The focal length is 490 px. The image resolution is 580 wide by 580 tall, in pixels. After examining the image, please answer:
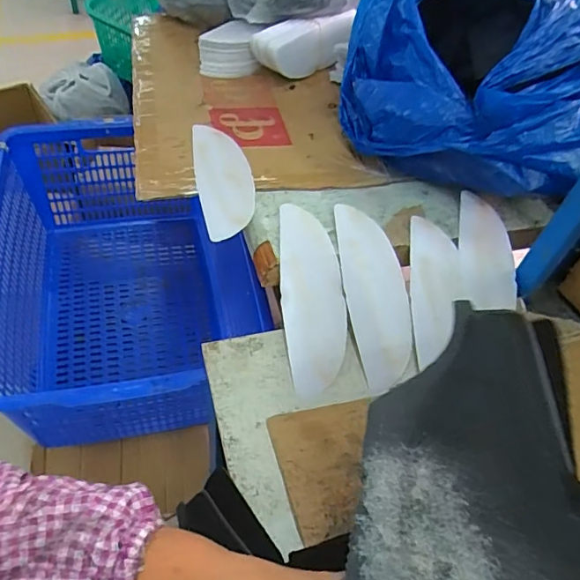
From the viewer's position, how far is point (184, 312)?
0.97m

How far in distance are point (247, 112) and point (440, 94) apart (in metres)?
0.28

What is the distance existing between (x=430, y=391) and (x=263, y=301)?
2.419 ft

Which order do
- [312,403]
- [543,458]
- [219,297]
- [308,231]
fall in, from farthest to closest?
[219,297] → [308,231] → [312,403] → [543,458]

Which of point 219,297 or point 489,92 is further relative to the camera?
point 219,297

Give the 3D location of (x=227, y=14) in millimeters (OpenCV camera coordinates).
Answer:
(-111, -475, 845)

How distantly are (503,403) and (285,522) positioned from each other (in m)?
0.24

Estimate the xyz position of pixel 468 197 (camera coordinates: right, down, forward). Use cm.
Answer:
(21.7, -11.3, 62.8)

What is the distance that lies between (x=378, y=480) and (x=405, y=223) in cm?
39.3

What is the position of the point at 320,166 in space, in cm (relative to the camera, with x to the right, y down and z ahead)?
(3.7, -16.3, 65.4)

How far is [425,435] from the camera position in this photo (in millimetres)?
269

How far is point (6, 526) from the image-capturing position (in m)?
0.27

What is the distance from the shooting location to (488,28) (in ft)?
2.12

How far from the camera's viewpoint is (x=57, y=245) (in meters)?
1.04

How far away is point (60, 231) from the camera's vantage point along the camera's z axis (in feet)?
3.44

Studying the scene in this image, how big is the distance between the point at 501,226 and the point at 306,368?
1.000 feet

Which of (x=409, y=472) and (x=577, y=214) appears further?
(x=577, y=214)

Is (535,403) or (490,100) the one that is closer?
(535,403)

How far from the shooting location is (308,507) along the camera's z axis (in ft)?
1.40

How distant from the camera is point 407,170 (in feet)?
2.14

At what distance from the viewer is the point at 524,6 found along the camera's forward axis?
2.014ft

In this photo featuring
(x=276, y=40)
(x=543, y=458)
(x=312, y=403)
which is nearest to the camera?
(x=543, y=458)

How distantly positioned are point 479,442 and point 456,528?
4.6 centimetres
